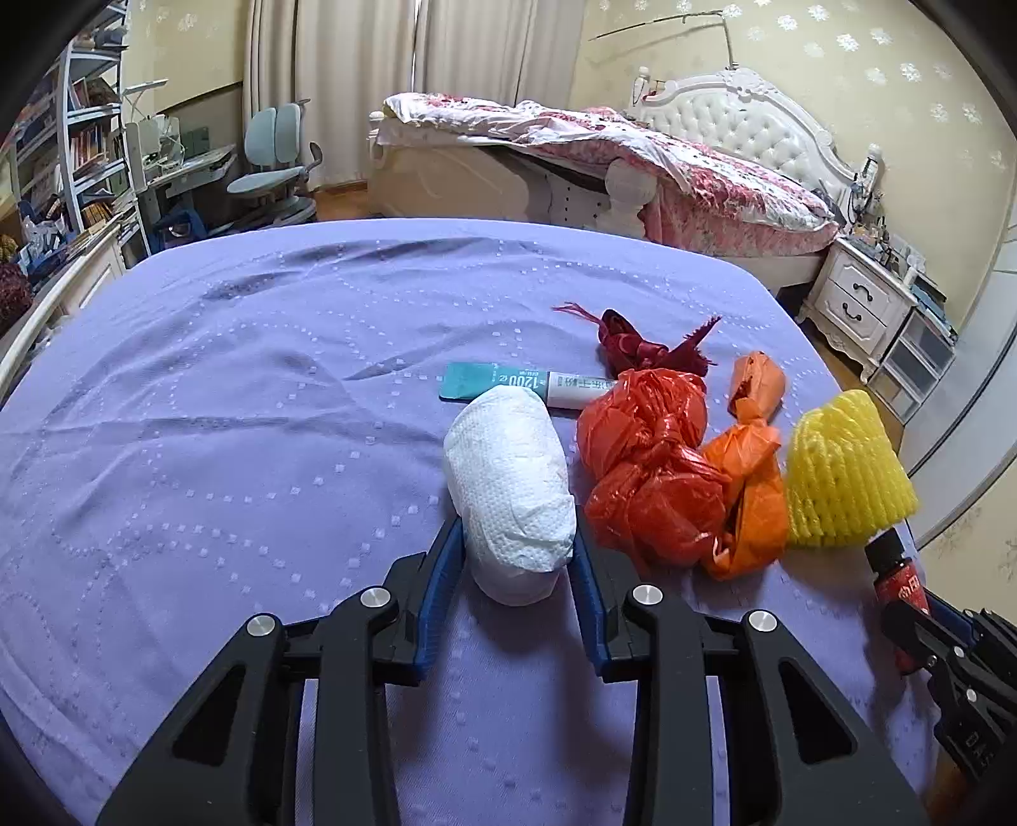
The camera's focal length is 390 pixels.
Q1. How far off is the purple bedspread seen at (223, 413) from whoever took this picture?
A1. 0.155 meters.

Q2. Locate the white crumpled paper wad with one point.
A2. (509, 493)

